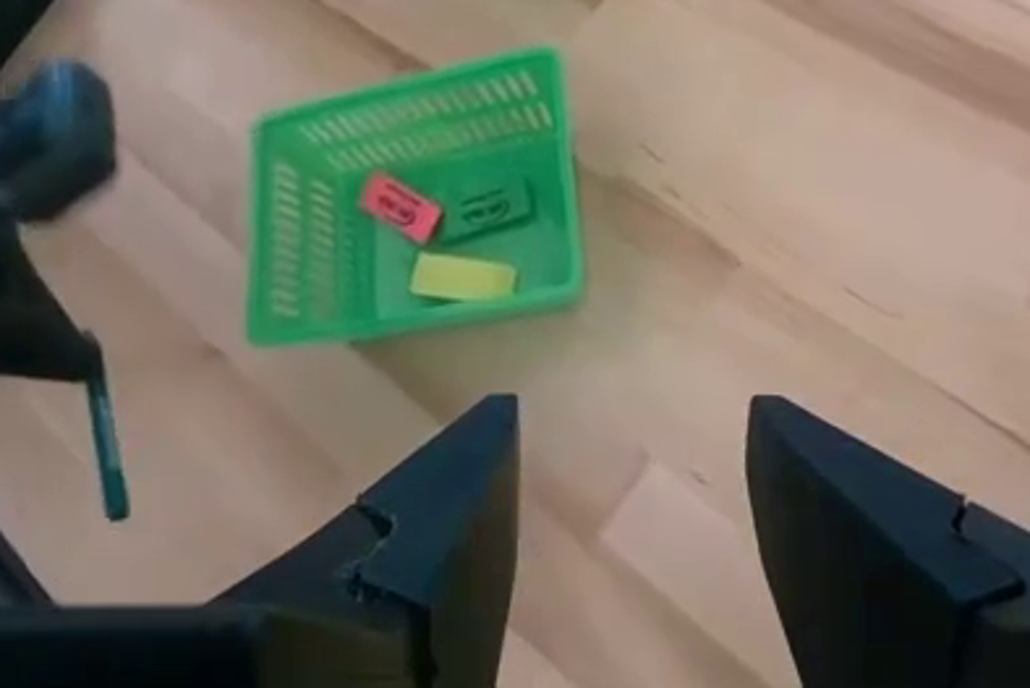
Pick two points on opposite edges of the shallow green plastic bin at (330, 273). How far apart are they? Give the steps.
Actual span ≈ 14.9 cm
Edge pixels: (255, 224), (570, 175)
Span in the image = √((570 - 255)² + (224 - 175)²) = 319 px
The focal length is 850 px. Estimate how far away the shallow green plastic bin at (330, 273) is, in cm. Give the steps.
Distance from the camera = focal length × actual span / span in the image = 850 × 14.9 / 319 = 39.7 cm
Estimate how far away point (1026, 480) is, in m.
0.320
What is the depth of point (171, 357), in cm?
44.9
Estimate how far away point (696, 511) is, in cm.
35.2
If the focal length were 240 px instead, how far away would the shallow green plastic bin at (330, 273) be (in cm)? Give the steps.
Distance from the camera = focal length × actual span / span in the image = 240 × 14.9 / 319 = 11.2 cm
